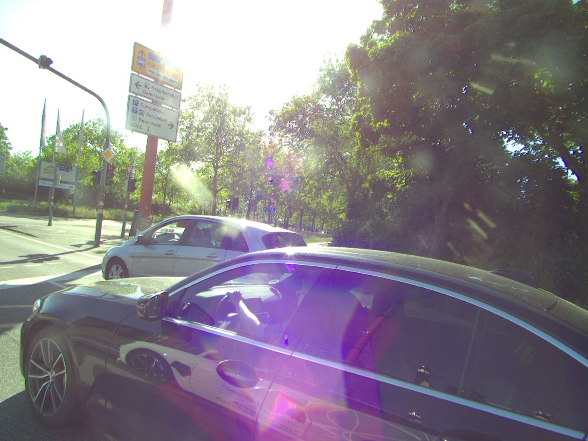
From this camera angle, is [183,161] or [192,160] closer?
[192,160]

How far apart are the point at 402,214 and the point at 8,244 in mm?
16156

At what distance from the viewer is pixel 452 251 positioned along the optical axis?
1444 centimetres

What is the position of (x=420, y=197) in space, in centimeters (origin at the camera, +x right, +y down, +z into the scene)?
(453, -78, 1339)

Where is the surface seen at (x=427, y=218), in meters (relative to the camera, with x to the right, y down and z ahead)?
(5.85, -0.08, 16.36)

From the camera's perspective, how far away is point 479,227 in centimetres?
1515

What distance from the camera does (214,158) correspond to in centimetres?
3535

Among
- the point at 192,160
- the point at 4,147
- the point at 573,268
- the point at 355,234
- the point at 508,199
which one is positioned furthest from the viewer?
the point at 4,147

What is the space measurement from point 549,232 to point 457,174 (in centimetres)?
449

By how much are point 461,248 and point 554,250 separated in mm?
2744

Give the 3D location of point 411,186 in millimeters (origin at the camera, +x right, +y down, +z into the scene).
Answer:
(4150, -1147, 13227)

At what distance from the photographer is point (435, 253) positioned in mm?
14100

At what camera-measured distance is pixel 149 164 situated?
53.2m

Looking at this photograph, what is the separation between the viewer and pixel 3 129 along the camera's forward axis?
54924 mm

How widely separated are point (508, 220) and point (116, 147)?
125 ft

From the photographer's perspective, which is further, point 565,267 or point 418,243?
point 418,243

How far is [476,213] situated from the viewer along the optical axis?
17.9 metres

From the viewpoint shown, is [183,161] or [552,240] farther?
[183,161]

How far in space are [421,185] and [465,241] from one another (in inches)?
152

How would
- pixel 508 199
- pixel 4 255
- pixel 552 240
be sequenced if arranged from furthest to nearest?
1. pixel 508 199
2. pixel 552 240
3. pixel 4 255

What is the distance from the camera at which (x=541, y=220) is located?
14935 millimetres

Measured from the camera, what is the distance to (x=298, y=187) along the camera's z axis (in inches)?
1248

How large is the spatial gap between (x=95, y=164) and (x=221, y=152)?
1603 cm
